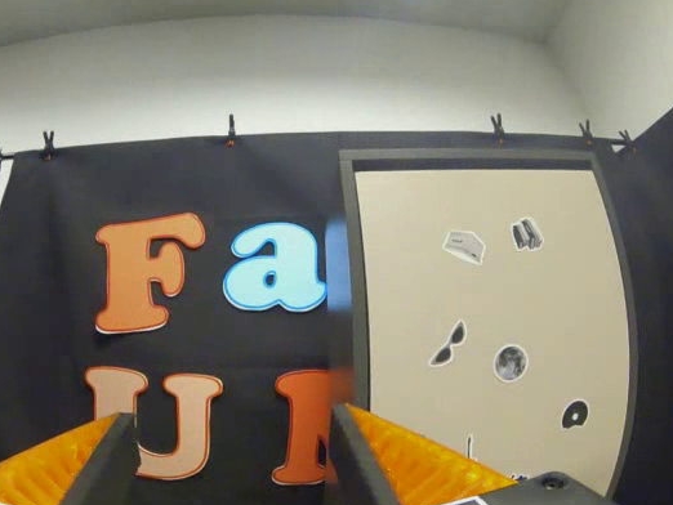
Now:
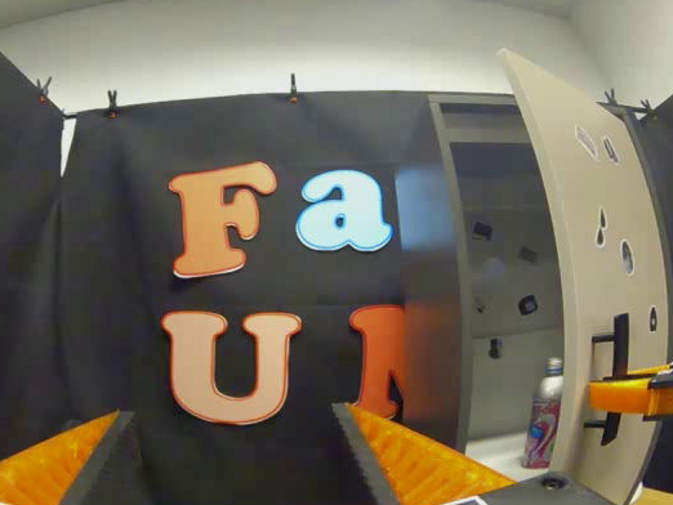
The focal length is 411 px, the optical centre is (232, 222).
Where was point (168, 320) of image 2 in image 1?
[90, 375]
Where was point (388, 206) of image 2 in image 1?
[322, 264]
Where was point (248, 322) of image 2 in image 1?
[168, 382]
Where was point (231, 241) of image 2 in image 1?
[154, 298]
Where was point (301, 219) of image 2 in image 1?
[228, 276]
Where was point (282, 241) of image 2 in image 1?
[208, 299]
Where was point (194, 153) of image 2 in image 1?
[124, 201]
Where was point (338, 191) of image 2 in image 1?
[270, 246]
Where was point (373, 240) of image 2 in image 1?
[305, 300]
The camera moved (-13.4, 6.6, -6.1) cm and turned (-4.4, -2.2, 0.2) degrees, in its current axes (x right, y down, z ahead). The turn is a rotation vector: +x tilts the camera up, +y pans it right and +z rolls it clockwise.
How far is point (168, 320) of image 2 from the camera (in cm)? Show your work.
Match in image 1: (90, 375)
Lens distortion: too large to triangulate
Depth ≈ 89.5 cm
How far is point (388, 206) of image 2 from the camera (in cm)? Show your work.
Match in image 1: (322, 264)
Lens distortion: too large to triangulate
Depth ≈ 91.7 cm
